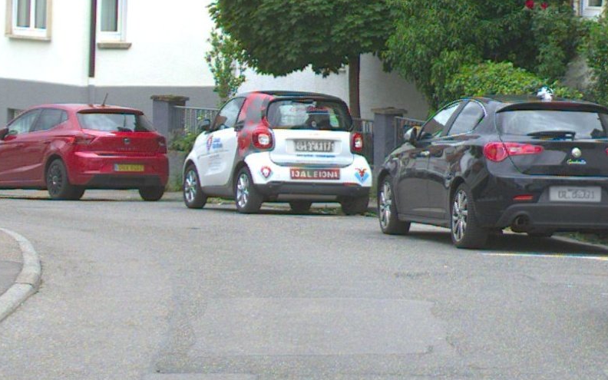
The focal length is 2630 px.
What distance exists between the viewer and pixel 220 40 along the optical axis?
49.2 metres

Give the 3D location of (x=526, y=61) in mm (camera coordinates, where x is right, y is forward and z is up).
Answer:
(2860, 33737, 1640)

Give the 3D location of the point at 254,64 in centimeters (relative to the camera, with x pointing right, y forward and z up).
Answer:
(-81, 4305, 205)

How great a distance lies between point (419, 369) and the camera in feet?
43.7

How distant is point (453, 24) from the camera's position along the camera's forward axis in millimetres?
34778

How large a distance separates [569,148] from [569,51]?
1082cm

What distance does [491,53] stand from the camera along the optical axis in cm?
3461

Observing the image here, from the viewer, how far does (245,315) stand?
16.1 metres

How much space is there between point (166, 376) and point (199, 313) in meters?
3.25

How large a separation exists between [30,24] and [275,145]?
59.4 feet

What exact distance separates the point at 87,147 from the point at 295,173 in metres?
6.71

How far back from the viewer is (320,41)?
38.1 m

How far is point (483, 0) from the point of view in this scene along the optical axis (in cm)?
3467

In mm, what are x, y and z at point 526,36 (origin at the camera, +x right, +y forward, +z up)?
(2951, 34780, 2023)

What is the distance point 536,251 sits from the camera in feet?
77.0

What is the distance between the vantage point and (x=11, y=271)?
18.7 metres
